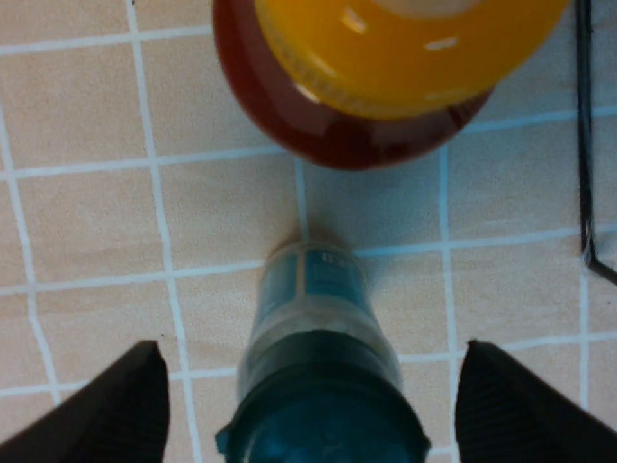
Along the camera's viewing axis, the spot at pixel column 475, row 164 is 20.1 centimetres out.
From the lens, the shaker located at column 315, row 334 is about 12.2 centimetres away.
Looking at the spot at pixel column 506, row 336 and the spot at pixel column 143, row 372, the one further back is the spot at pixel column 506, row 336.
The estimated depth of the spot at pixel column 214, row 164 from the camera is 19.9 centimetres.
